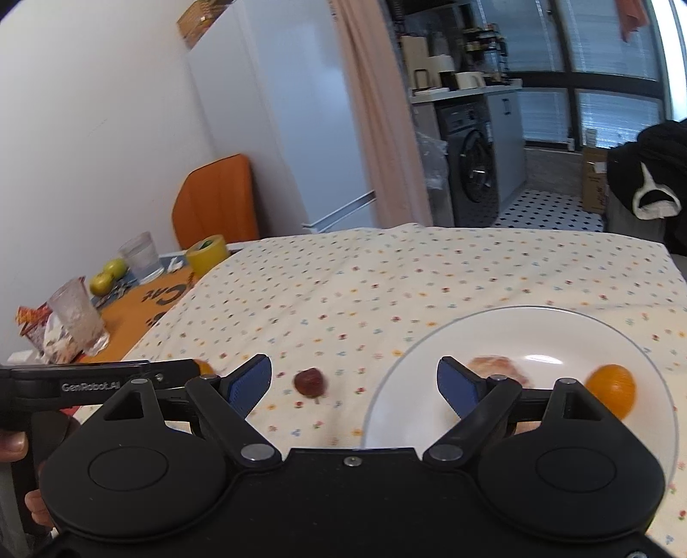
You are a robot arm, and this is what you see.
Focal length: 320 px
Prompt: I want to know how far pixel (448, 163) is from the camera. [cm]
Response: I'd say 148.2cm.

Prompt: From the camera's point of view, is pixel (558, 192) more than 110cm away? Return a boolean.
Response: True

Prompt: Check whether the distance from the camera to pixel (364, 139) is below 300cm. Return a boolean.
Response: True

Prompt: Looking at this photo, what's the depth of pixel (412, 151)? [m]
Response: Estimated at 1.190m.

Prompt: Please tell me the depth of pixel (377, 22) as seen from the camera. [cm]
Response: 92.0cm or so.

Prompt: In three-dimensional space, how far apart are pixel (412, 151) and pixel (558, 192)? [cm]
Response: Straight line: 174.9cm.

